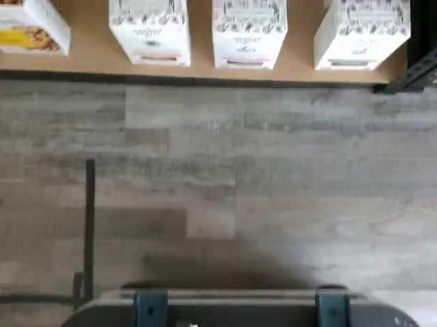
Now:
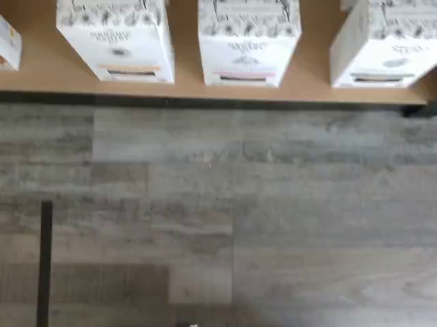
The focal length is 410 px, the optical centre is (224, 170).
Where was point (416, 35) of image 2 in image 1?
[371, 31]
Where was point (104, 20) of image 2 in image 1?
[143, 20]
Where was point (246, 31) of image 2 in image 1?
[247, 29]
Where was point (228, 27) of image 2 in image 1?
[234, 26]
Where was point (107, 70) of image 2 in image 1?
[140, 56]
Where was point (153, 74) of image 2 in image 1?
[175, 59]
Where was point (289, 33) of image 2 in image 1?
[279, 30]
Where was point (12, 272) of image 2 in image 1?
[64, 214]
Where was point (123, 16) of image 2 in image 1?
[158, 18]
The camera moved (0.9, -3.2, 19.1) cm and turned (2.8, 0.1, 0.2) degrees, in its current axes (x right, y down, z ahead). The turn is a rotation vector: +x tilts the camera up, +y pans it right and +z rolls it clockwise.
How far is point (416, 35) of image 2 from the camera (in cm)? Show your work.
Match in image 1: (371, 31)
Lens distortion: small
With the camera's turn undone = (371, 31) rotated by (-2.8, -0.1, -0.2) degrees = (368, 53)
Parallax in x = 368 - 416 = -48 px
Pixels from centre = 368 - 224 = 144 px
Depth = (focal length × move right - pixels from centre × move ahead) / parallax = (410 × 0.9 - 144 × 19.1) / (-48) = (369 - 2750.4) / (-48) = -2381.4 / (-48) = 49.6 cm
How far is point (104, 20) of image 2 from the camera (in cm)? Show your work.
Match in image 1: (143, 20)
Lens distortion: small
With the camera's turn undone = (143, 20) rotated by (-2.8, -0.1, -0.2) degrees = (143, 43)
Parallax in x = 143 - 104 = 39 px
Pixels from centre = 143 - 224 = -81 px
Depth = (focal length × move right - pixels from centre × move ahead) / parallax = (410 × 0.9 - (-81) × 19.1) / 39 = (369 - (-1547.1)) / 39 = 1916.1 / 39 = 49.1 cm
